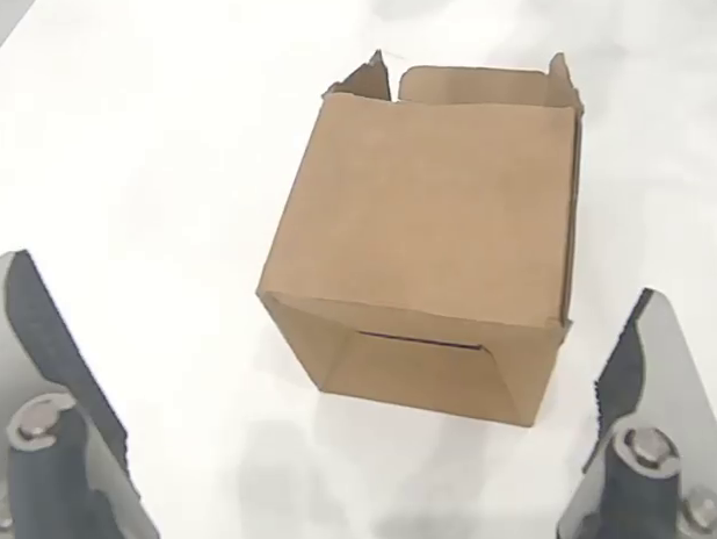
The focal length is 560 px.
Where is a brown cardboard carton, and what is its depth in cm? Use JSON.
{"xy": [419, 261], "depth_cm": 15.5}
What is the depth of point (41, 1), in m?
0.423
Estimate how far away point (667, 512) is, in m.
0.075
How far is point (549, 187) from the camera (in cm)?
16.2
